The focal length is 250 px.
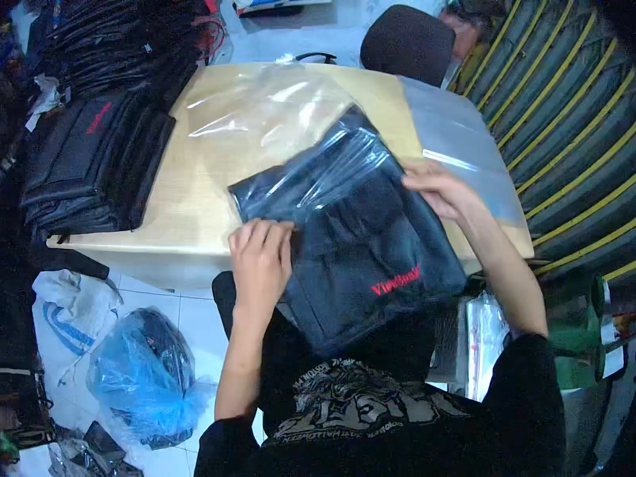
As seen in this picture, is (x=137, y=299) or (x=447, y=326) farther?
(x=137, y=299)

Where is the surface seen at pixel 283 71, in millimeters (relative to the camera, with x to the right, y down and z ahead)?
(-71, -366, 441)

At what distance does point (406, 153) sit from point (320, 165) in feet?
0.82

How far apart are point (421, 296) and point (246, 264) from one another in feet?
0.81

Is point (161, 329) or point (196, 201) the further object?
point (161, 329)

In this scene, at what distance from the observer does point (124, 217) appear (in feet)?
1.03

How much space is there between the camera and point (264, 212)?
34.2cm

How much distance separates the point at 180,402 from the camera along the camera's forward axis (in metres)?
0.70

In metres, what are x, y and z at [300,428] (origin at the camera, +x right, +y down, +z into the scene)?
(-0.016, 0.208, 0.208)

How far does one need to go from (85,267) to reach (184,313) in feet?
2.13

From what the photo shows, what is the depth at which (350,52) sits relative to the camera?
101.8 centimetres

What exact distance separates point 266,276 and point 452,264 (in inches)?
9.79

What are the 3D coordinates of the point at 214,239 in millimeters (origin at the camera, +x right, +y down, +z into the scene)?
(-168, 0, 372)

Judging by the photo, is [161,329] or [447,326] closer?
[447,326]

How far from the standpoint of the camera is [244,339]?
0.29m

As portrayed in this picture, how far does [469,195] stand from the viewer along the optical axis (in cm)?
28.0

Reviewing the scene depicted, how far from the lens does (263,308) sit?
0.30m

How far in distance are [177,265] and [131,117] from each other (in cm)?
85.9

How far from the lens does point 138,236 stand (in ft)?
1.12

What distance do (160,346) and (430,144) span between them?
1.19 meters

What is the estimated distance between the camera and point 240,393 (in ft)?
0.96

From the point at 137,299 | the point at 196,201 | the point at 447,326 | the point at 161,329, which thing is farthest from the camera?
the point at 137,299

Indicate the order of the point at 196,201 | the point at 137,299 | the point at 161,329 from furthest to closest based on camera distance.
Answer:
the point at 137,299
the point at 161,329
the point at 196,201
